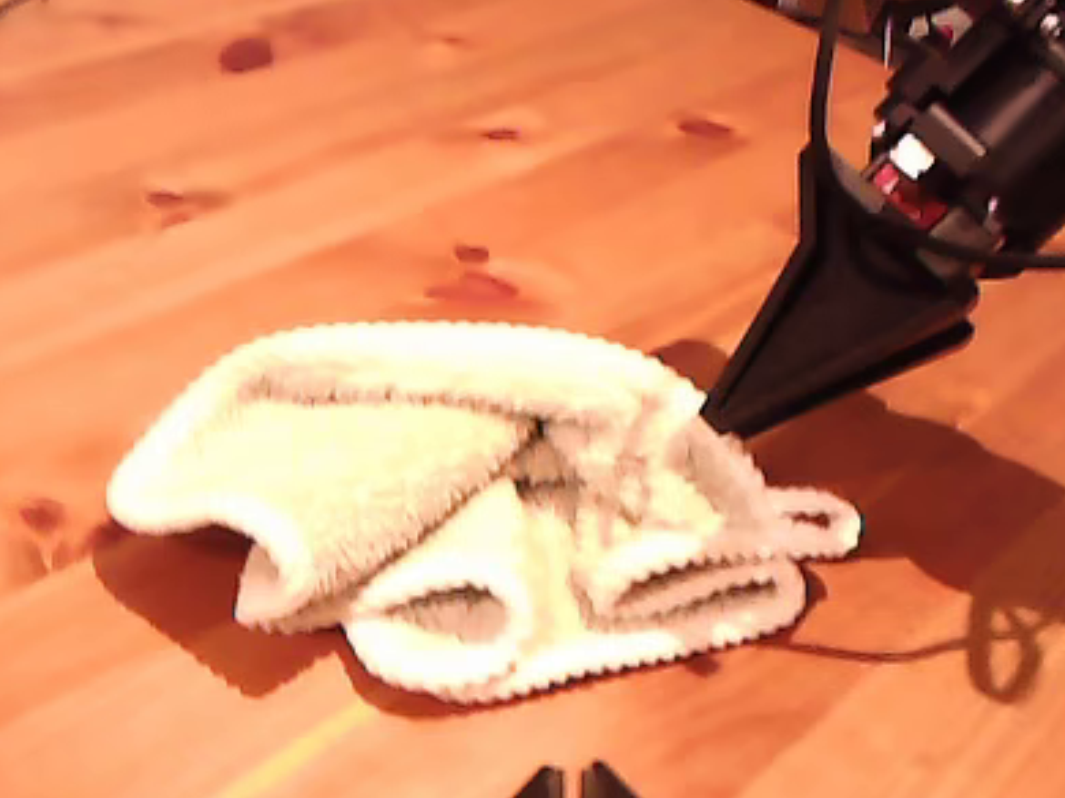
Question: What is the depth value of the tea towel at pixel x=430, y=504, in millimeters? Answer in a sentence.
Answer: The tea towel at pixel x=430, y=504 has a depth from the camera of 371 mm.

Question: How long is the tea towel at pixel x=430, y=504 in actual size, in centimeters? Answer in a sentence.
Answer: Lengthwise, the tea towel at pixel x=430, y=504 comes in at around 23.3 cm.

